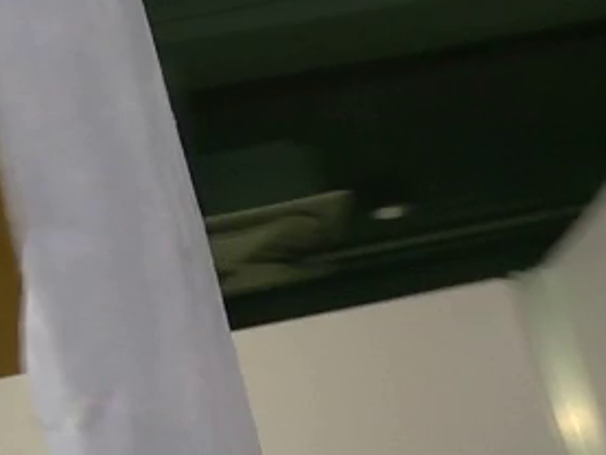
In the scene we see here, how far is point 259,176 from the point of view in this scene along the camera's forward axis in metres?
2.953

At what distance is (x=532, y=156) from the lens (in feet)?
9.762

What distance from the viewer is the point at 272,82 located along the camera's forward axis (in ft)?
8.926

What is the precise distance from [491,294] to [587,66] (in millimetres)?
2362

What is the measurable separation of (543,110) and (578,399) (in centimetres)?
232.9

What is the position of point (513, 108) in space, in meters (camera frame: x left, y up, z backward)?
(-0.715, 0.405, -2.988)

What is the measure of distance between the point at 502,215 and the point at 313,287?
703mm

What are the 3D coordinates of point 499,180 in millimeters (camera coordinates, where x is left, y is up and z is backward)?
(-668, 158, -2967)

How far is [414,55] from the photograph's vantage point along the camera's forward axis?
2807mm

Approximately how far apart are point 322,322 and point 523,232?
245.3cm

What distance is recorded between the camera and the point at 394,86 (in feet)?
9.675

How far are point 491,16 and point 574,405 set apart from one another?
2.111 metres

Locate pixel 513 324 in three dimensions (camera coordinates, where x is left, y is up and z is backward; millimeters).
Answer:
(-199, -93, -823)

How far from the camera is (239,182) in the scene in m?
2.952

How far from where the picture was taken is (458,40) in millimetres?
2775

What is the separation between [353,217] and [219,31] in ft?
2.793

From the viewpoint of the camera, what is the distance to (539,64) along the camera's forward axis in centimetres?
299.5

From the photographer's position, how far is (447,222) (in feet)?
9.757
